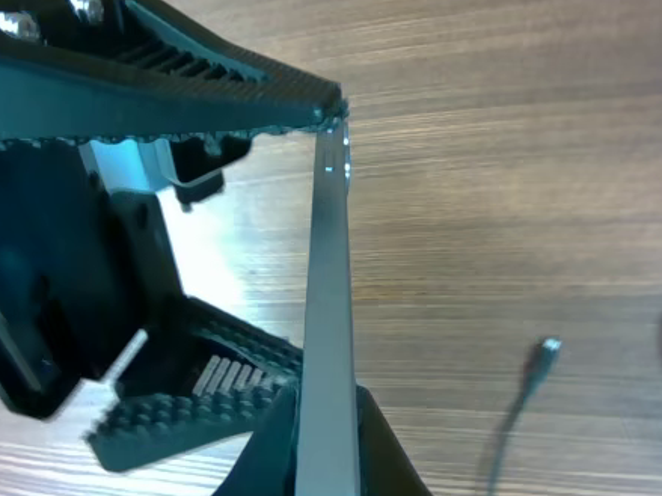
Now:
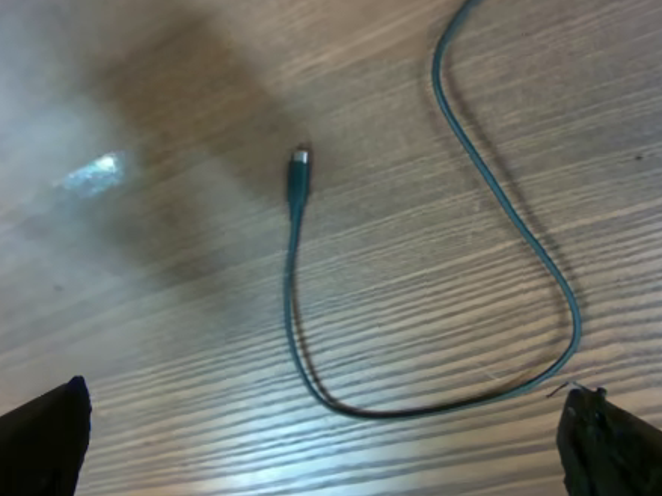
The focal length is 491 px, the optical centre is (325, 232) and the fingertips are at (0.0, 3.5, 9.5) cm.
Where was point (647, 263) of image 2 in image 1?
out of view
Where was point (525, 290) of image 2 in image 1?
out of view
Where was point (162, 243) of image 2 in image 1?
[397, 366]
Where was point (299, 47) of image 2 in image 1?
[574, 269]
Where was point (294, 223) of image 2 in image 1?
[523, 393]
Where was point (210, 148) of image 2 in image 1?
[475, 310]
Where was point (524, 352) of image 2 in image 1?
out of view
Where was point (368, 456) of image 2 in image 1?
out of view
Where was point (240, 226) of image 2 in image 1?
[474, 378]
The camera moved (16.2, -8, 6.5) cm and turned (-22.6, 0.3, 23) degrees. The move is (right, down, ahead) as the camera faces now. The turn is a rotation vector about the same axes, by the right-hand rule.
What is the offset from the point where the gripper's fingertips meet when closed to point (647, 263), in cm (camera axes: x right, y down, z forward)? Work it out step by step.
In image 1: out of view, so can't triangulate
Estimated depth ≈ 24.7 cm
Right of the camera ≈ 16.4 cm
Down from the camera ≈ 1.6 cm
From the fingertips = (right, down, depth) - fingertips = (16.4, 1.6, 24.7) - (0.0, 3.5, 9.5) = (16.4, -1.9, 15.2) cm
Between the fingers? no
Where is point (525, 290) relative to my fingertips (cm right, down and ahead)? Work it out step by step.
In image 1: out of view, so can't triangulate
Estimated depth ≈ 26.4 cm
Right of the camera = (x - centre x) * depth / focal length = (525 - 325) * 26.4 / 491 = 10.8 cm
Down from the camera = (y - centre y) * depth / focal length = (290 - 232) * 26.4 / 491 = 3.1 cm
From the fingertips = (right, down, depth) - fingertips = (10.8, 3.1, 26.4) - (0.0, 3.5, 9.5) = (10.8, -0.4, 16.9) cm
Between the fingers? no
